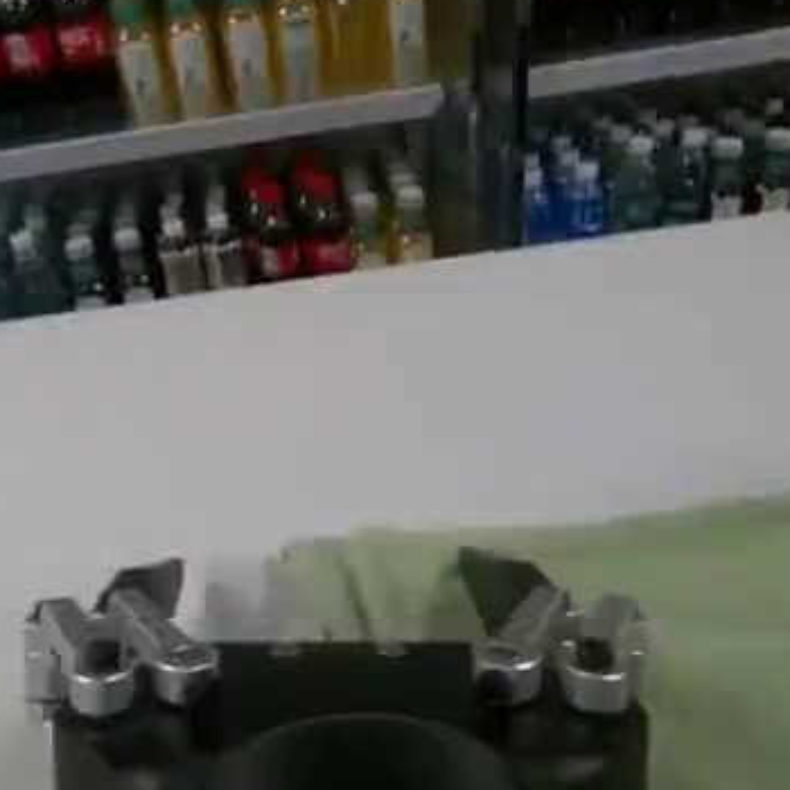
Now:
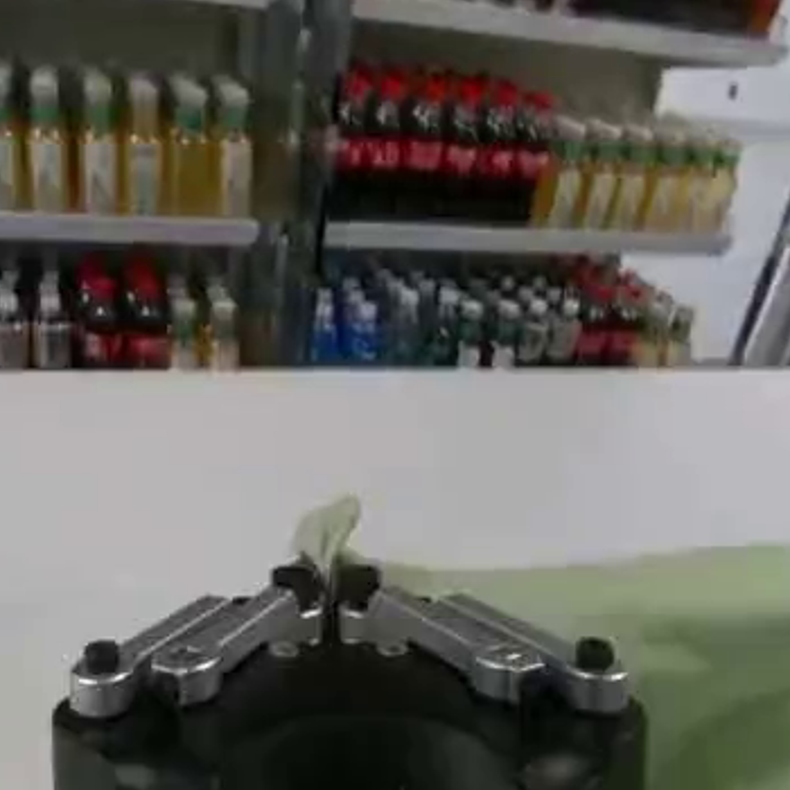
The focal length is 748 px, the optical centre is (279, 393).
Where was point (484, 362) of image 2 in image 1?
[747, 211]
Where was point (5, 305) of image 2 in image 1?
[172, 231]
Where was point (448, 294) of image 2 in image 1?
[692, 133]
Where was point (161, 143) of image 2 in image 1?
[315, 9]
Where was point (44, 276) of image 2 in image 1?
[208, 192]
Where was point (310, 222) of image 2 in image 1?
[505, 72]
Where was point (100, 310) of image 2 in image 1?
[271, 220]
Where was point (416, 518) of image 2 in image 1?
[775, 458]
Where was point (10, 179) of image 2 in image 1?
[156, 88]
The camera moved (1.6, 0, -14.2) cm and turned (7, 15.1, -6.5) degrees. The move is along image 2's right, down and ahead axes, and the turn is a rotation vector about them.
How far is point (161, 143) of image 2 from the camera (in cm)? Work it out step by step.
Same point in image 1: (315, 9)
Lens distortion: small
Without the rotation = (315, 9) rotated by (-7, -15.1, 6.5) degrees = (156, 109)
Shift in y = 109 - 143 = -34 px
Pixels from centre = 109 - 393 = -284 px
Depth = (focal length · move down - pixels from centre · move ahead) / shift = (748 · 0 - (-284) · (-14.2)) / (-34) = (0 - 4032.8) / (-34) = -4032.8 / (-34) = 118.6 cm
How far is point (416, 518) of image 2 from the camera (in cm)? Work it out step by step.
Same point in image 1: (775, 458)
Lens distortion: small
Without the rotation = (775, 458) rotated by (-7, -15.1, 6.5) degrees = (522, 578)
Shift in x = 522 - 416 = 106 px
Pixels from centre = 522 - 279 = 243 px
Depth = (focal length · move right - pixels from centre · move ahead) / shift = (748 · 1.6 - 243 · (-14.2)) / 106 = (1196.8 - (-3450.6)) / 106 = 4647.4 / 106 = 43.8 cm
